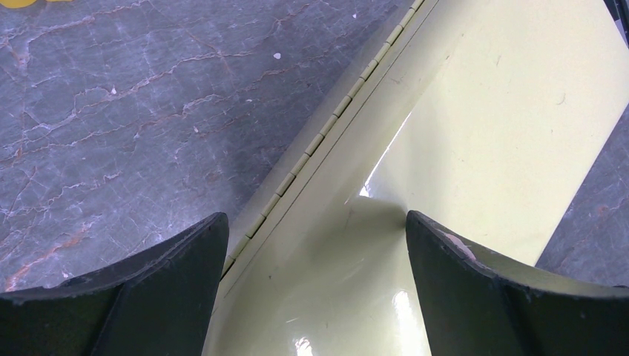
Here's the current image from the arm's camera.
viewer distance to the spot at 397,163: 14.4 centimeters
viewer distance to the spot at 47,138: 28.2 centimeters
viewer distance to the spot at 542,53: 17.0 centimeters
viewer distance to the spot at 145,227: 30.2 centimeters
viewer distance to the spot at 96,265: 29.3 centimeters
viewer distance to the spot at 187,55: 30.8 centimeters
